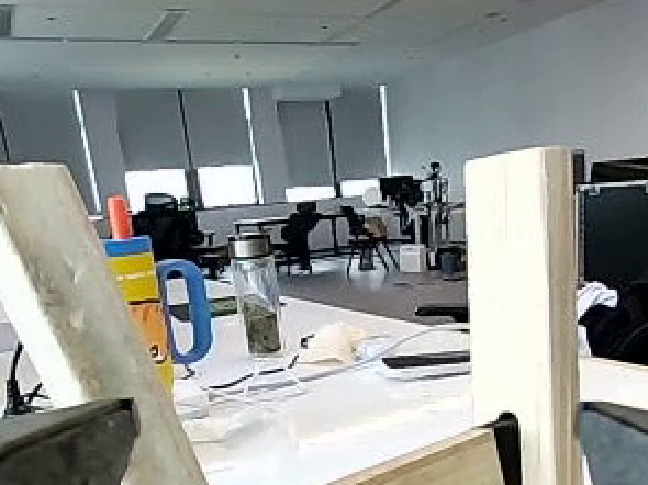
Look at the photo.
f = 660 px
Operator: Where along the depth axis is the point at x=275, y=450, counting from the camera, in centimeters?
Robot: approximately 59 cm
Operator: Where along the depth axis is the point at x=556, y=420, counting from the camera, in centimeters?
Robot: approximately 21 cm
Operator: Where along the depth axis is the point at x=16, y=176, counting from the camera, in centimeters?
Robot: approximately 14 cm
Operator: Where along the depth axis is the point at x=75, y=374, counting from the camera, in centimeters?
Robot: approximately 14 cm
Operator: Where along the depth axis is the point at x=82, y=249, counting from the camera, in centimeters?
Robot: approximately 14 cm
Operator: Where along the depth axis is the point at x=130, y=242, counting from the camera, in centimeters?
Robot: approximately 58 cm
